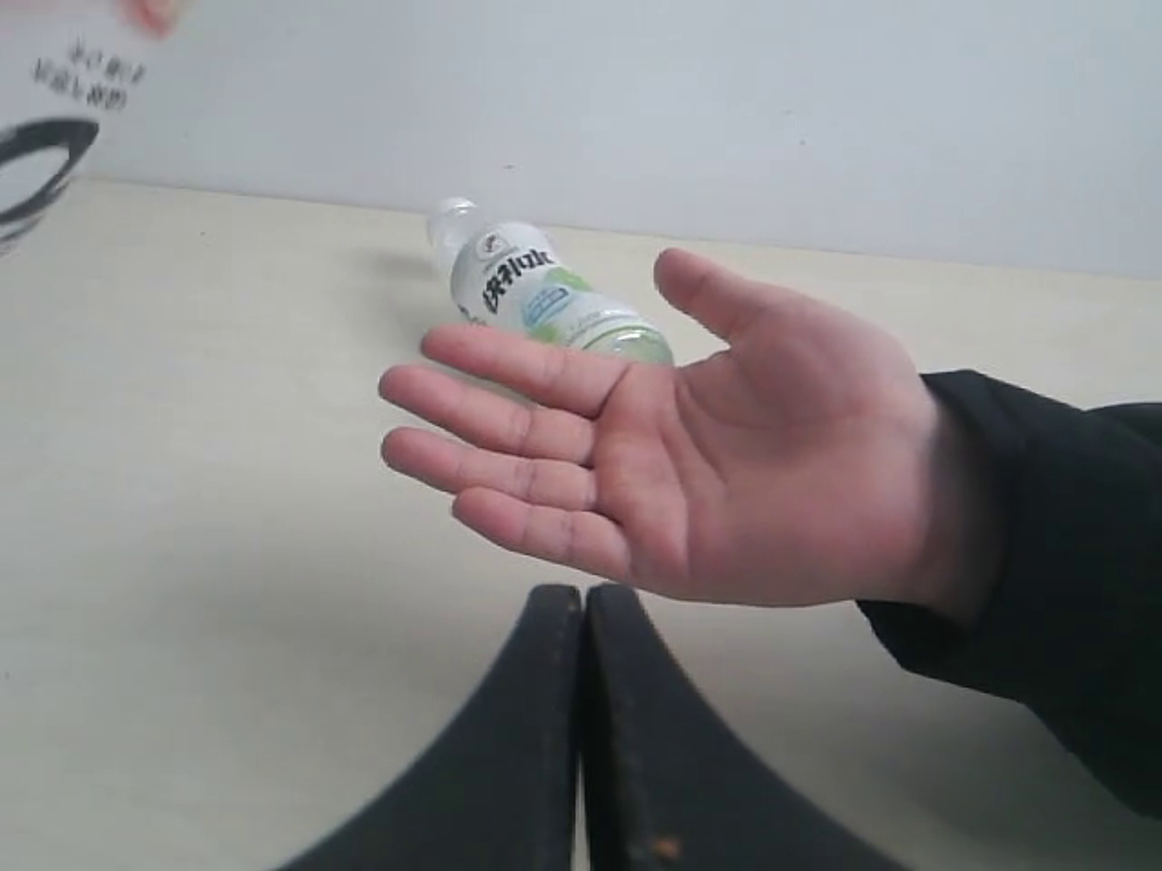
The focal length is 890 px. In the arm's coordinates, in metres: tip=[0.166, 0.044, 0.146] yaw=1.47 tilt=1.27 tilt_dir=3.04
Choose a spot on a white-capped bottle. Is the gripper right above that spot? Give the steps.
White-capped bottle: pixel (534, 291)
Spot straight below the gripper: below the image
Gap right in the image ≈ -0.018 m
Gap up in the image ≈ 0.296 m
Image right, in the arm's axes = (cos(yaw), sin(yaw)) = (cos(1.47), sin(1.47)) = (0.101, 0.995)
Image up, in the arm's axes = (-sin(yaw), cos(yaw)) = (-0.995, 0.101)
Move = gap right × image right + gap up × image up = -0.018 × (0.101, 0.995) + 0.296 × (-0.995, 0.101) = (-0.296, 0.012) m
Goal = tip + move = (0.166, 0.044) + (-0.296, 0.012) = (-0.130, 0.056) m
Length of the move = √((-0.296)² + 0.012²) = 0.296 m
Lined up (within 0.02 m)? 0.296 ≥ 0.02, so no
